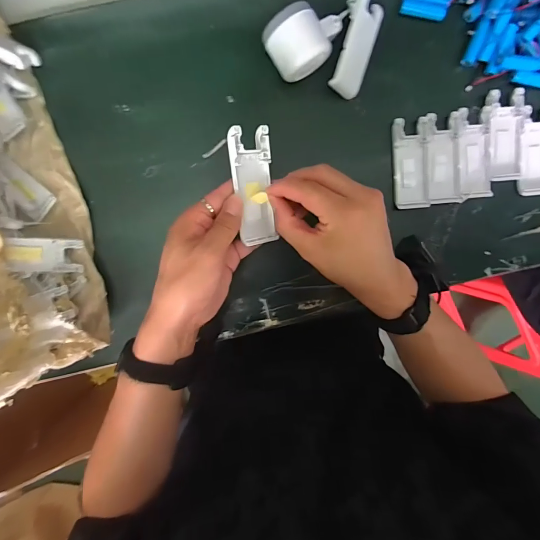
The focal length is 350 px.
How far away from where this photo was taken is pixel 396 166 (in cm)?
43.1

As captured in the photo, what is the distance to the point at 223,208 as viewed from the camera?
31.5 centimetres

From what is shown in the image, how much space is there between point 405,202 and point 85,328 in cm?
41.6

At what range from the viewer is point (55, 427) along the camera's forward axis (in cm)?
94.6

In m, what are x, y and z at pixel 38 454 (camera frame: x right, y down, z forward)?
(-0.596, 0.474, 0.905)

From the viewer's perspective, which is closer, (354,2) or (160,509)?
(160,509)

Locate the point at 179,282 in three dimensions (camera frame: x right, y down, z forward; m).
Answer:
(-0.075, 0.010, 0.291)

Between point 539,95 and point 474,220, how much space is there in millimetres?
165

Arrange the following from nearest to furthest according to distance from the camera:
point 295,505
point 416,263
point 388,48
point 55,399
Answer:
1. point 295,505
2. point 416,263
3. point 388,48
4. point 55,399

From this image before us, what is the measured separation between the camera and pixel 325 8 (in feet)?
1.258

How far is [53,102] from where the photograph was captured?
1.336ft

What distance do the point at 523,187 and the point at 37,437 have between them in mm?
1163

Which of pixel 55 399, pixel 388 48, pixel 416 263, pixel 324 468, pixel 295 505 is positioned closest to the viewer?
pixel 295 505

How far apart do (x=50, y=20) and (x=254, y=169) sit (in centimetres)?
29.8

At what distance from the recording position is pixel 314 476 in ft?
0.993

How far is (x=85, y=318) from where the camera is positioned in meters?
0.418

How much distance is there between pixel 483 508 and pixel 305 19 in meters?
0.456

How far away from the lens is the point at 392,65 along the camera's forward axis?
0.412 meters

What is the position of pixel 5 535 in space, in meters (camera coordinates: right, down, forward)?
(-1.014, 1.018, 1.346)

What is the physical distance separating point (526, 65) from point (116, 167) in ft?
1.625

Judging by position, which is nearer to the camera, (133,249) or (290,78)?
(290,78)

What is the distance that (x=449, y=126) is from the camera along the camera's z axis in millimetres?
425

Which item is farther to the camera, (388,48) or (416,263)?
(388,48)
